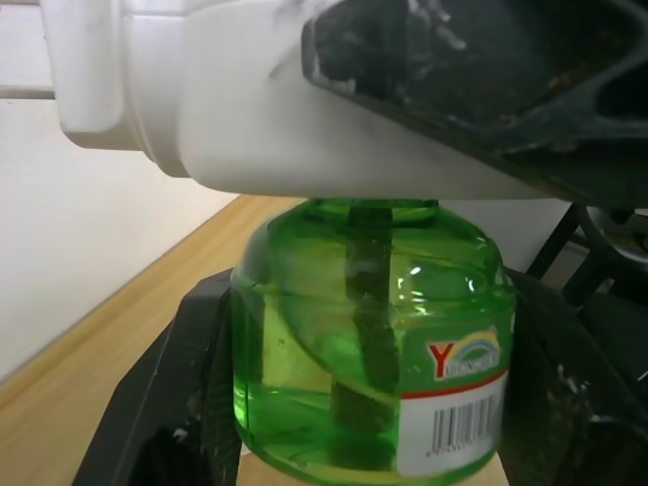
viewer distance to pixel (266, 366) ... 0.07 m
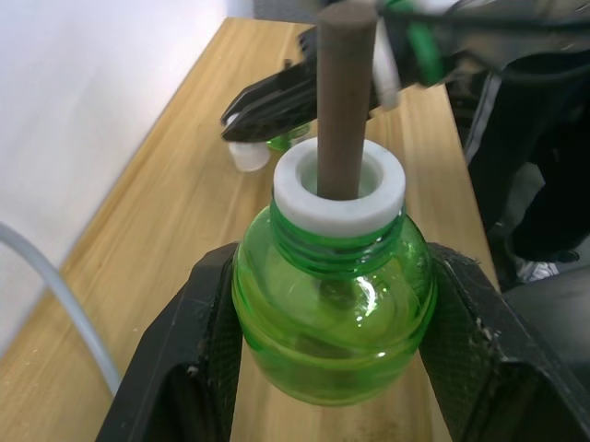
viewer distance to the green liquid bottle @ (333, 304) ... 0.07 m
